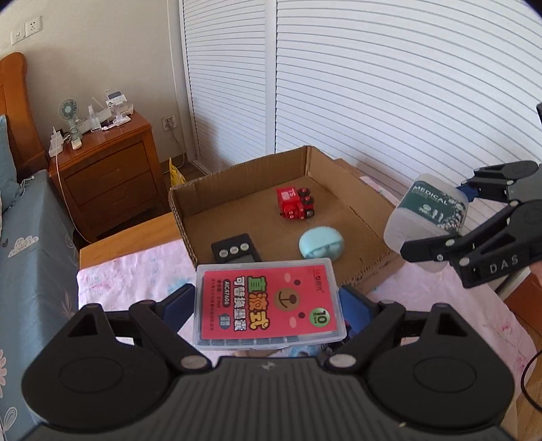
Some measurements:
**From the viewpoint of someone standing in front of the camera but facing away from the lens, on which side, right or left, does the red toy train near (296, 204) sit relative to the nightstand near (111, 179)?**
Right

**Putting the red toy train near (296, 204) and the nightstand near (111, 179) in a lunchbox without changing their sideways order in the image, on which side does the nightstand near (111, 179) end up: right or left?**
Left

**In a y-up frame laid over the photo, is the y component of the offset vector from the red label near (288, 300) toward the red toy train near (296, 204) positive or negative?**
Positive

